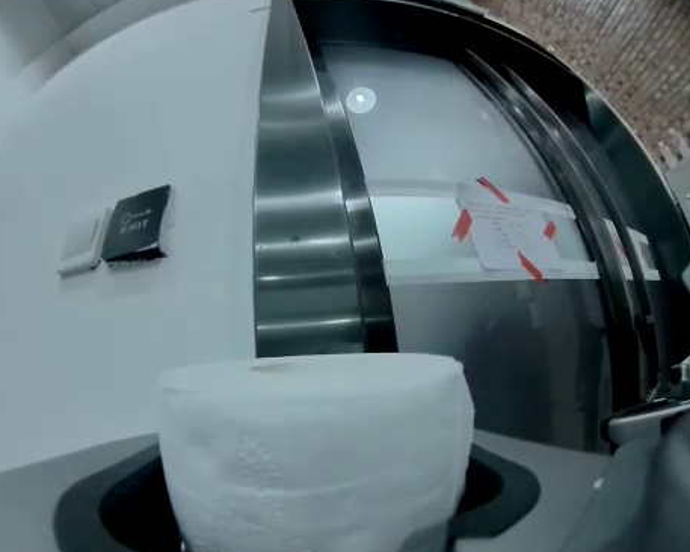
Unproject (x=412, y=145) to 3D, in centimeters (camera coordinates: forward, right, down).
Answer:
(56.8, 18.0, -34.0)

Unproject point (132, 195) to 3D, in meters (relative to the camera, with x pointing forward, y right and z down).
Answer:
(0.215, -0.263, -0.117)

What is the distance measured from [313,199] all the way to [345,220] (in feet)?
0.104

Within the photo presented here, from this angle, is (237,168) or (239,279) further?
(237,168)

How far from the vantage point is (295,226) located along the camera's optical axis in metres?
0.173

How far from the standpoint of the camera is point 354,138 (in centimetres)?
55.1

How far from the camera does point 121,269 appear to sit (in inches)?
7.19

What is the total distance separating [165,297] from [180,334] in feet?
0.138

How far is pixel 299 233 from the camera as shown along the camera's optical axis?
0.172 m

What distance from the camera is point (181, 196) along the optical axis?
219 mm

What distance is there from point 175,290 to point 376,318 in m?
0.297

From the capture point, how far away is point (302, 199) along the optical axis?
18.3 cm

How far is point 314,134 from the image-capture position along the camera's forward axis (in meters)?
0.215

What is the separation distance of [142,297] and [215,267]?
0.086 m

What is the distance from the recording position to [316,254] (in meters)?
0.167

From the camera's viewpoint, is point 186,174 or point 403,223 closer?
point 186,174

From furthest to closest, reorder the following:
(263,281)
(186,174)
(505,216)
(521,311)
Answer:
(505,216), (521,311), (186,174), (263,281)
